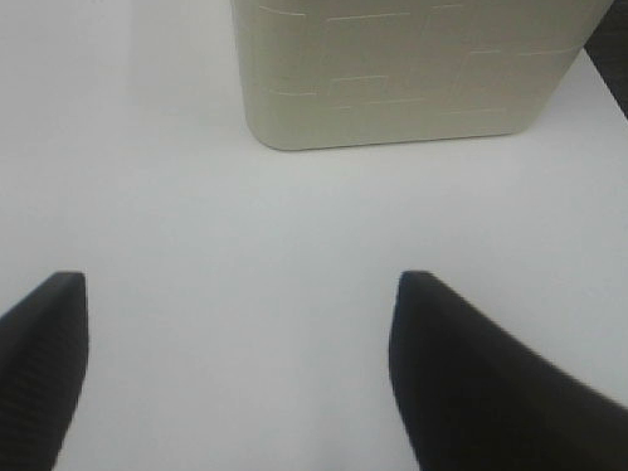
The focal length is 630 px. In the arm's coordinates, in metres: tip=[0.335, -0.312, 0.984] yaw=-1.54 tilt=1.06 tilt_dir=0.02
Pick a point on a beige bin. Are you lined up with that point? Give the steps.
Beige bin: at (413, 6)
Going straight down, the gripper lands: below the picture
Offset right in the picture ≈ 0.099 m
Offset up in the picture ≈ 0.225 m
Picture right, in the arm's axes = (cos(yaw), sin(yaw)) = (cos(-1.54), sin(-1.54)) = (0.031, -1.000)
Picture up, in the arm's axes = (-sin(yaw), cos(yaw)) = (1.000, 0.031)
Move = offset right × picture right + offset up × picture up = 0.099 × (0.031, -1.000) + 0.225 × (1.000, 0.031) = (0.228, -0.092) m
Target = tip + move = (0.335, -0.312) + (0.228, -0.092) = (0.563, -0.404) m
Distance to move = √(0.228² + (-0.092)²) = 0.246 m
Lined up (within 0.02 m)? 0.246 ≥ 0.02, so no
